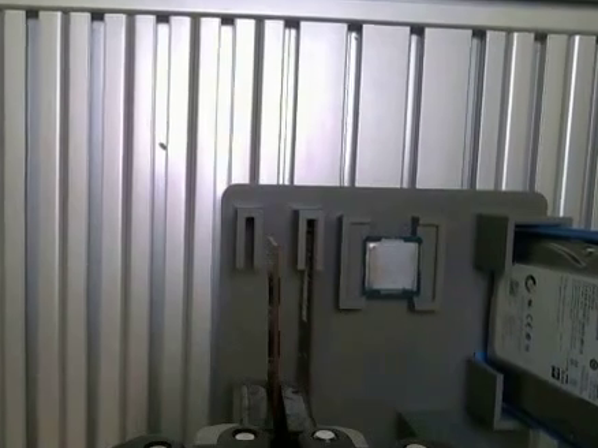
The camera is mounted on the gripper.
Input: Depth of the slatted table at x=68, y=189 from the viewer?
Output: About 0.337 metres.
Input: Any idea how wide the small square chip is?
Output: About 0.033 metres.
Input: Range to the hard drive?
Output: About 0.262 metres.
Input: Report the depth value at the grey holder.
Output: About 0.343 metres.
